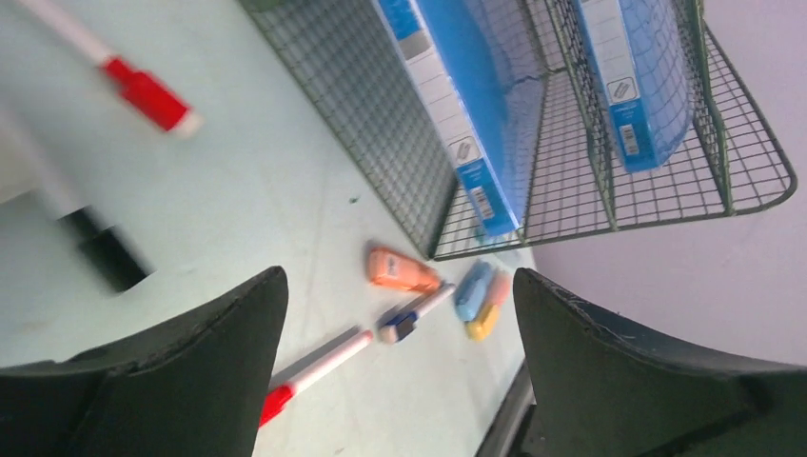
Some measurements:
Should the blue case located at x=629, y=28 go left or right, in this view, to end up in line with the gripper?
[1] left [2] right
1
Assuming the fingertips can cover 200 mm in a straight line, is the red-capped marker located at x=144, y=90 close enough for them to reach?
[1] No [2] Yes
2
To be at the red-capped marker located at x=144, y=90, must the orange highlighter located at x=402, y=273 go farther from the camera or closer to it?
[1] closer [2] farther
1
